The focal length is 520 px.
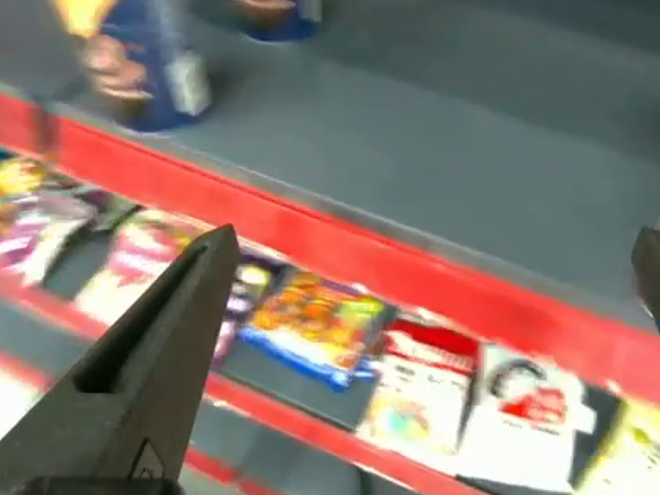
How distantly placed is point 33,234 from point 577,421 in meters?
0.813

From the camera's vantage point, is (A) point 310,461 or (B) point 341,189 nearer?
(B) point 341,189

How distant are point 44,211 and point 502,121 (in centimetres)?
74.7

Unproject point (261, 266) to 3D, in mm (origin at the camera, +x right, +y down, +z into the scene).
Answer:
(-97, 29, 781)

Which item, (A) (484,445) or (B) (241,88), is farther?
(A) (484,445)

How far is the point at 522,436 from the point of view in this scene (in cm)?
60.2

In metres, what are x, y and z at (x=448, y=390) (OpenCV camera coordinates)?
(0.149, 0.179, 0.632)

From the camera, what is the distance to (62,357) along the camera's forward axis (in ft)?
3.780

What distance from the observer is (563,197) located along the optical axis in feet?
1.050

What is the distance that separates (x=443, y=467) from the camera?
0.610 metres

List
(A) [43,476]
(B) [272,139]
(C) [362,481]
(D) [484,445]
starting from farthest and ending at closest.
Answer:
(C) [362,481] → (D) [484,445] → (B) [272,139] → (A) [43,476]

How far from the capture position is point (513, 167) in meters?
0.339

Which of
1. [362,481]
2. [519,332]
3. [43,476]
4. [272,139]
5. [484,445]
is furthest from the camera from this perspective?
[362,481]

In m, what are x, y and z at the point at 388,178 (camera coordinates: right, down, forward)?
(0.039, -0.044, 0.335)

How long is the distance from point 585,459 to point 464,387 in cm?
17.1

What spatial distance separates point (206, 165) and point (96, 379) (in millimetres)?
280

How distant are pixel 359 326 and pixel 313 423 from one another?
0.137 meters

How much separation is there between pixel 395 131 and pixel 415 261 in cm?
11.2

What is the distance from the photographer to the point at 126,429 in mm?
75

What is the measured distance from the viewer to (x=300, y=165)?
1.129 ft

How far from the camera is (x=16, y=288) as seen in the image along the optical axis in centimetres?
83.0

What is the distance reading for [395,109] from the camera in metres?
0.381

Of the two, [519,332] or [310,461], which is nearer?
[519,332]
